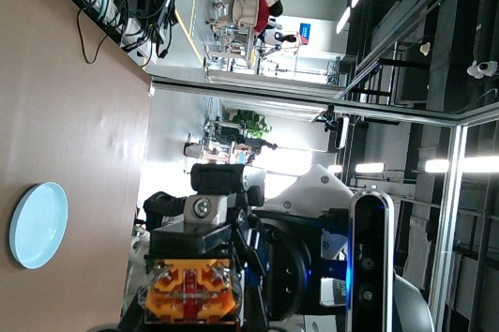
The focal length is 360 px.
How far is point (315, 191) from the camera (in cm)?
28.8
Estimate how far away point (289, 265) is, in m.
0.25
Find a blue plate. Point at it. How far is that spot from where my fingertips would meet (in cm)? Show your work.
Where the fingertips would meet: pixel (199, 306), depth ~ 16.4 cm
Blue plate: pixel (38, 221), depth ~ 77.3 cm
Forward = object depth - fingertip depth = 77.3 - 16.4 = 60.9 cm
Right of the fingertips ~ -38.2 cm
Down from the fingertips ~ 5.0 cm
Distance = sqrt(forward**2 + right**2 + down**2) = sqrt(60.9**2 + (-38.2)**2 + 5.0**2) = 72.1 cm
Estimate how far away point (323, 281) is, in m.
0.25
